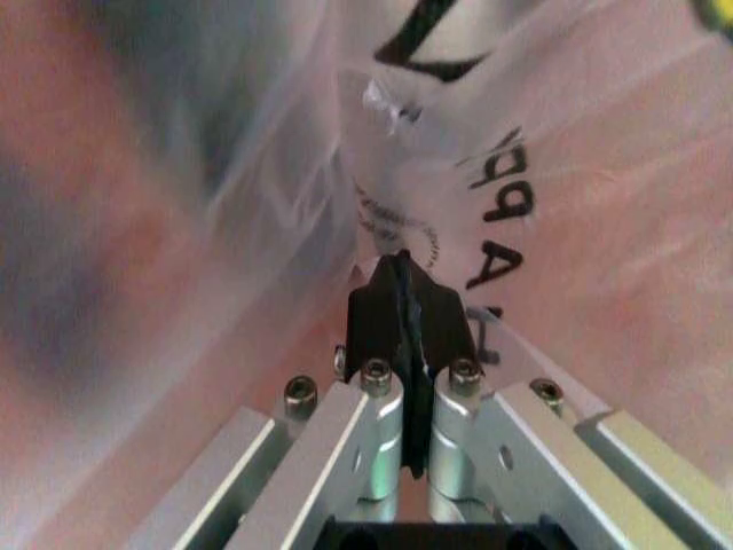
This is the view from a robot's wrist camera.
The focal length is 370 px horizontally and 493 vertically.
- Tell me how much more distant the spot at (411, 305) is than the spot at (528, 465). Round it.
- 0.05 meters.
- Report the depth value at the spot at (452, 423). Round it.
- 0.09 meters.
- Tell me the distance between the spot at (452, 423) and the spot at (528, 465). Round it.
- 0.02 meters.
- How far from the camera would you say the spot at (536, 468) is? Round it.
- 0.07 meters.
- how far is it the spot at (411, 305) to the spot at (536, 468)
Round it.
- 0.05 meters.
